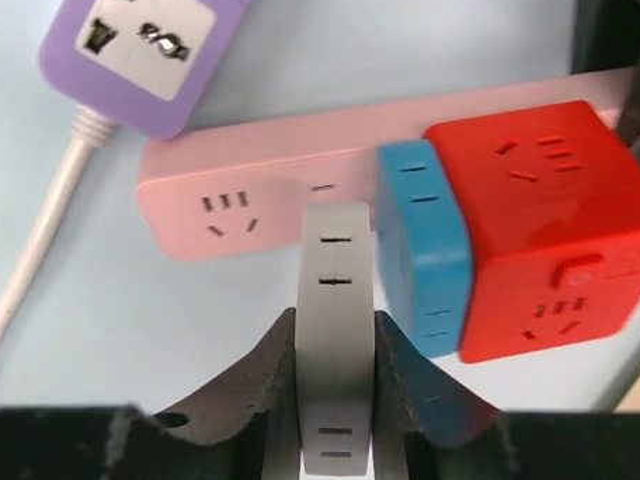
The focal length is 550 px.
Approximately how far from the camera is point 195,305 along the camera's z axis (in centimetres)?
25.7

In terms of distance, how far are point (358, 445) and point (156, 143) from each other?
11.9 centimetres

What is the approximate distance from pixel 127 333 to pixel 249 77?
4.91 inches

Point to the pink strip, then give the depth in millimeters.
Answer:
[232,198], 186 millimeters

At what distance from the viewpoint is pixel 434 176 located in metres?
0.162

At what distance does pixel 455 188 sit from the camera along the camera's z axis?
0.159 metres

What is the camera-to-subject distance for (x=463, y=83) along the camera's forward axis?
275mm

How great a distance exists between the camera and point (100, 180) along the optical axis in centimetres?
22.2

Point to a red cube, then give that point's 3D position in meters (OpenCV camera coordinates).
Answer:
(541,226), at (0.060, -0.004, 0.147)

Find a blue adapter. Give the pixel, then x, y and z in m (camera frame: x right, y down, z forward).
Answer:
(421,240), at (0.028, 0.000, 0.149)

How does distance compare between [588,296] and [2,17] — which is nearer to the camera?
[588,296]

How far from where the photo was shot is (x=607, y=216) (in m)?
0.147

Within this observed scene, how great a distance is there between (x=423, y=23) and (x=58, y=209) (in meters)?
0.177

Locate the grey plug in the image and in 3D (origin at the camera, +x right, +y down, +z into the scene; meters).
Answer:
(337, 247), at (0.004, 0.002, 0.127)

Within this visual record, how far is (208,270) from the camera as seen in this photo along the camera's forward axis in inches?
9.98

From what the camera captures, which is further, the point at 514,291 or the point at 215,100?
the point at 215,100

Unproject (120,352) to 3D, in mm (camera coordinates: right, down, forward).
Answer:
(-91, 51, 249)

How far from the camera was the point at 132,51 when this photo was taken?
0.163 meters

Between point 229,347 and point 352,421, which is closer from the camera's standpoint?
point 352,421

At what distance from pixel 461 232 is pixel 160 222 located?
10.0cm

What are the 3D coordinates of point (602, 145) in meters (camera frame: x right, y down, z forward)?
(0.085, -0.029, 0.163)
